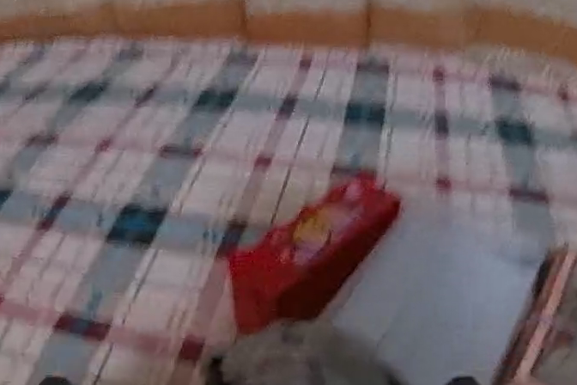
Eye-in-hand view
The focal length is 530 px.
If x were measured leftward from the right edge, which of the plaid cloth seen at 45,212 and the image centre would have the higher x, the centre or the object?

the object

Which way should the plaid cloth seen at 45,212 be pushed to move it toward the middle of the photo, right or left?

right

